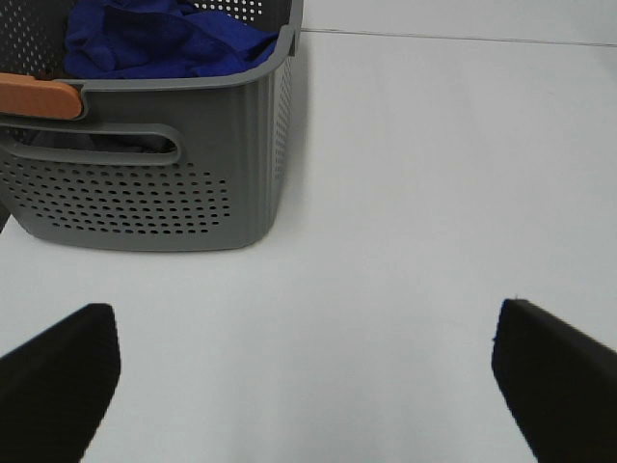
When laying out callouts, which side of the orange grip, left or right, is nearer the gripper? right
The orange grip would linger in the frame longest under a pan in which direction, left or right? left
